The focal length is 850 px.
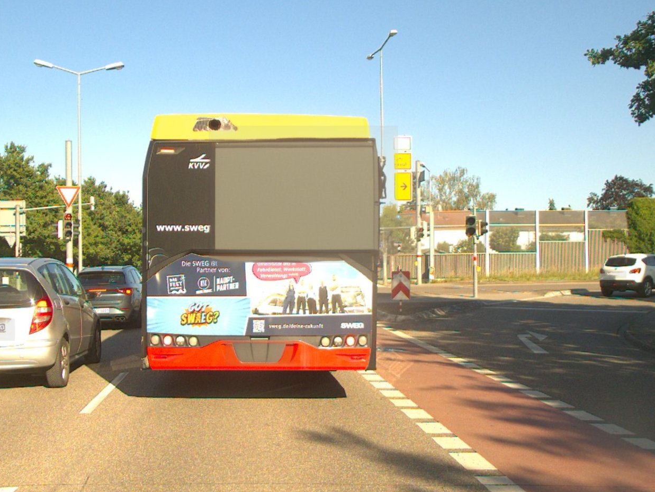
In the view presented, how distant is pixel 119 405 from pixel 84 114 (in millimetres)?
21926

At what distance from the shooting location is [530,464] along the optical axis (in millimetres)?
6749

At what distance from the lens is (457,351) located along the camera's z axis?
50.2 feet

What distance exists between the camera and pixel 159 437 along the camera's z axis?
7398mm

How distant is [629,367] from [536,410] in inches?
184

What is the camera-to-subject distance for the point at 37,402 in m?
9.33

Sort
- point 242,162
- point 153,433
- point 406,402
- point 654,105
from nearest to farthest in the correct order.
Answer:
1. point 153,433
2. point 242,162
3. point 406,402
4. point 654,105

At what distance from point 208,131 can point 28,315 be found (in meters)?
3.53

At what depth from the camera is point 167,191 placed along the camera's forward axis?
8969 millimetres

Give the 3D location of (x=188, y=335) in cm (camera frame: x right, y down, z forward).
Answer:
(-146, 90, 892)

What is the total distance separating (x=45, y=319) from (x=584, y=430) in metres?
6.28

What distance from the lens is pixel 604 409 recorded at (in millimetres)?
9352

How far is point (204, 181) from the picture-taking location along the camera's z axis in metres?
9.02

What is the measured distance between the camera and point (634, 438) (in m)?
7.85

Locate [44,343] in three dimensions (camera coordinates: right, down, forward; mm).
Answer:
(-3389, 1111, 10003)

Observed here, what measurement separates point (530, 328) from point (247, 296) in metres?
12.7

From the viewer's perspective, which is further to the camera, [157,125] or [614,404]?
[614,404]

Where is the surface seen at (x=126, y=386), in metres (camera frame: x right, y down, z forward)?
(-2.47, 1.65, 10.37)

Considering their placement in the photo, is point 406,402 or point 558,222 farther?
point 558,222

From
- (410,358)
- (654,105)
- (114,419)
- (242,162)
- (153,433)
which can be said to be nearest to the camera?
(153,433)

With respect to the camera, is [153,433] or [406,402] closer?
[153,433]

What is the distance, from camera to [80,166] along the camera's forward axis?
32.2m

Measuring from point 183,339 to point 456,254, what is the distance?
58.5 metres
